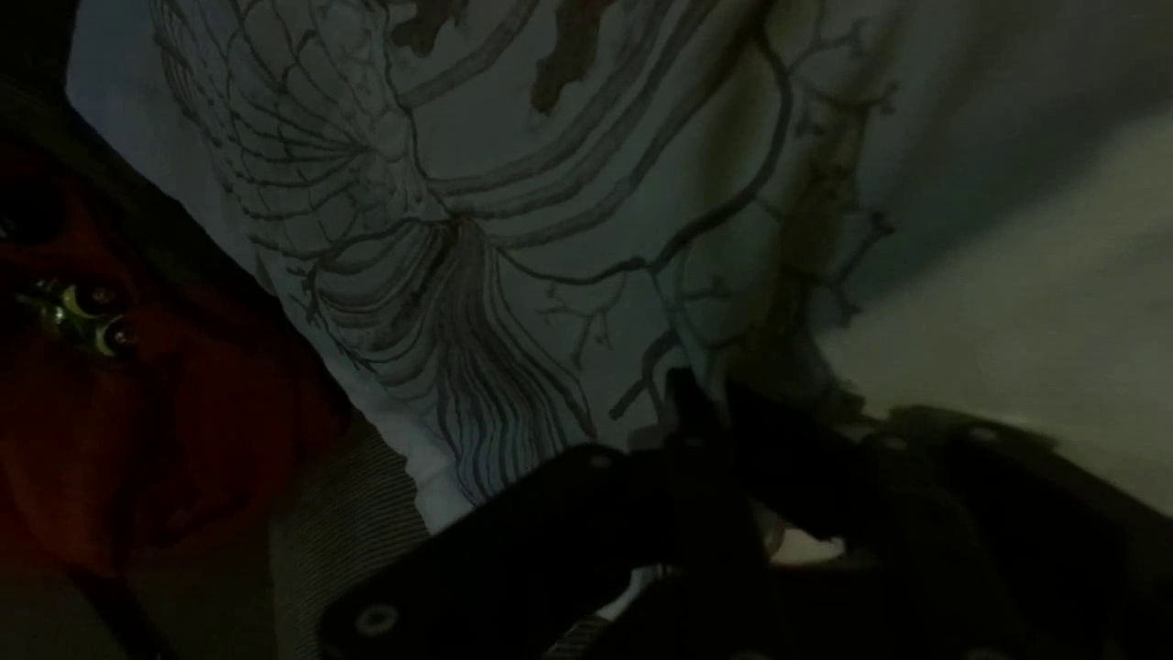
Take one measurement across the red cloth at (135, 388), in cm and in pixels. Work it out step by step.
Actual size ≈ 29.2 cm
Opposite edges: (20, 561), (202, 289)
Apparent size = √((202 - 20)² + (561 - 289)²) = 327 px
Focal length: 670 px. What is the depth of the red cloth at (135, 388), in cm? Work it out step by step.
Depth = focal length × actual size / apparent size = 670 × 29.2 / 327 = 59.8 cm
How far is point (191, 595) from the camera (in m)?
0.691
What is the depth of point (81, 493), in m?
0.545
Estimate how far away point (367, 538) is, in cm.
57.0
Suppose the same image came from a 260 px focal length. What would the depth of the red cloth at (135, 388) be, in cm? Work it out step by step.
Depth = focal length × actual size / apparent size = 260 × 29.2 / 327 = 23.2 cm
